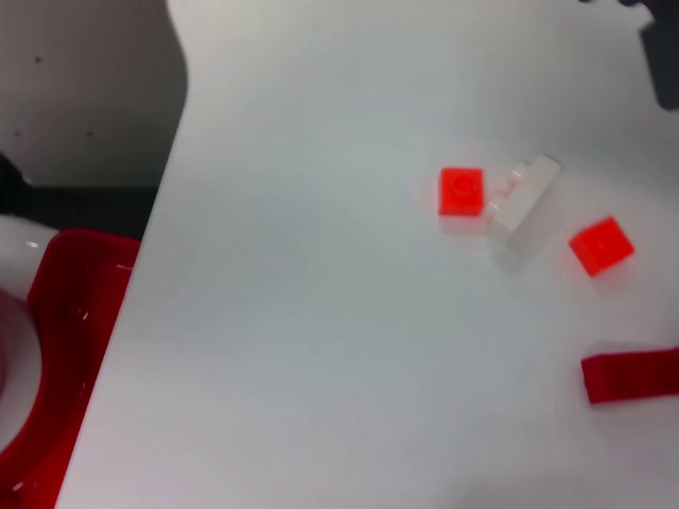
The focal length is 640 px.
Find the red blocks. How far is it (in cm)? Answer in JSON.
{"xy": [462, 191], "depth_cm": 23.4}
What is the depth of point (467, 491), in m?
0.214
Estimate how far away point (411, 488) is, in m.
0.214
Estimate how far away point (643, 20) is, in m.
0.272
